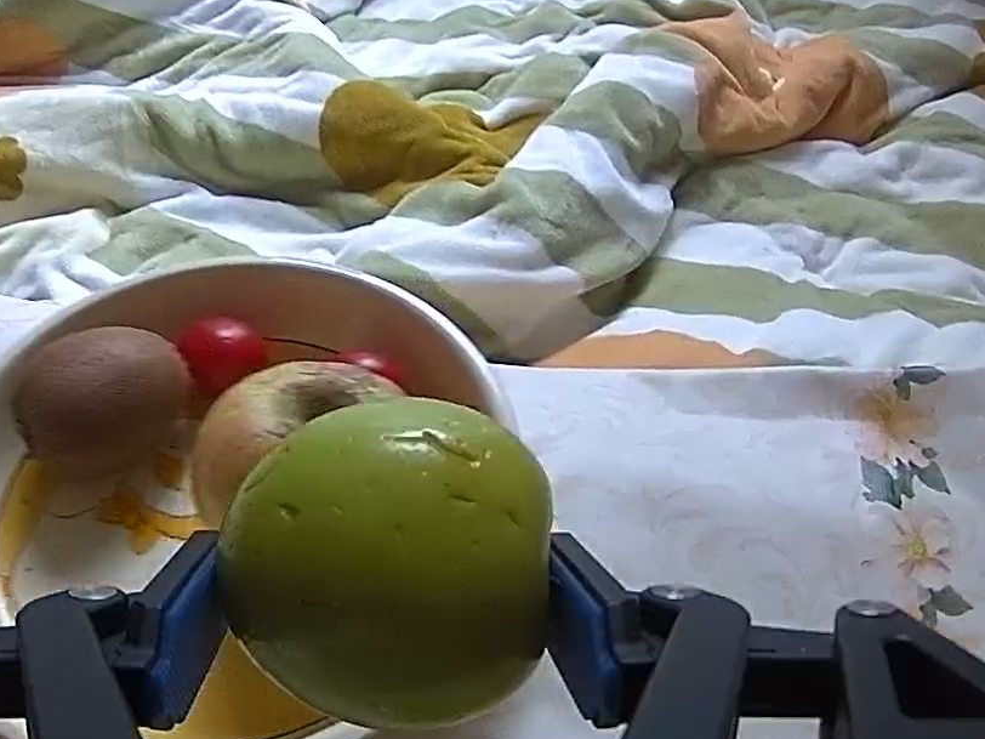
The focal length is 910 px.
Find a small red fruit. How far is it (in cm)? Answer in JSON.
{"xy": [218, 348], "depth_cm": 31.7}
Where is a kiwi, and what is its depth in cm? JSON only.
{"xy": [97, 397], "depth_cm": 29.0}
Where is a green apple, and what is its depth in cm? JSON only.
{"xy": [380, 578], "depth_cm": 10.9}
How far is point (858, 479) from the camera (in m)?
0.286
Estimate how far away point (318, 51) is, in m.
0.775
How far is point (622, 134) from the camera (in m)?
0.661
